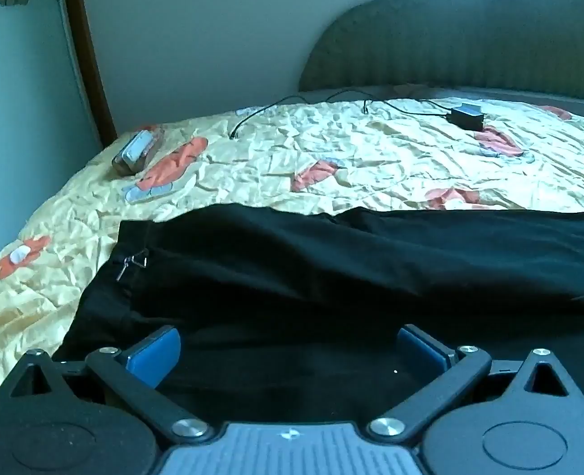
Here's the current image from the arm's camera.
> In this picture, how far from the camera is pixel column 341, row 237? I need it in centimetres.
Looks like 29.1 centimetres.
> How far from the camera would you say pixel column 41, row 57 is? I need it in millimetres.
Maybe 763 millimetres.
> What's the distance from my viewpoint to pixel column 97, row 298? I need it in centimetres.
Close to 28.8 centimetres.
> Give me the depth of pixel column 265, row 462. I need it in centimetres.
Pixel column 265, row 462 sits about 4.9 centimetres away.
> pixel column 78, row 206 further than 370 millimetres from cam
yep
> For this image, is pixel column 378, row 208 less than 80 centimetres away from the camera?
yep
